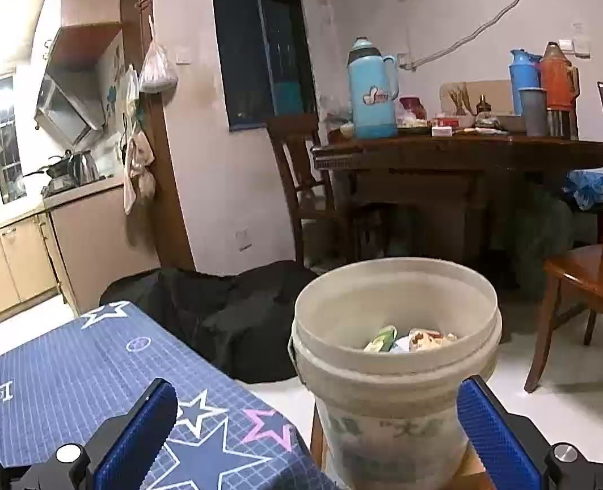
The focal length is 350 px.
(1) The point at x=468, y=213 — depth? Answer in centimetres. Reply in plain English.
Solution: The camera sees the point at x=468, y=213 at a depth of 118.1 cm.
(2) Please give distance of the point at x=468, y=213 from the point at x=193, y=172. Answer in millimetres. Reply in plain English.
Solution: The distance of the point at x=468, y=213 from the point at x=193, y=172 is about 1194 mm.
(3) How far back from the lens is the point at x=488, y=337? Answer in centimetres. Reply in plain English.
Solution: The range from the camera to the point at x=488, y=337 is 29.2 cm.
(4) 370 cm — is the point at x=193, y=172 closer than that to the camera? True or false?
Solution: True
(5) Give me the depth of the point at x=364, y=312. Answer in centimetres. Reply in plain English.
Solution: The point at x=364, y=312 sits 50.7 cm from the camera.
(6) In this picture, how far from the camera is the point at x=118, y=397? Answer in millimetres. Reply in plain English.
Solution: The distance from the camera to the point at x=118, y=397 is 347 mm.
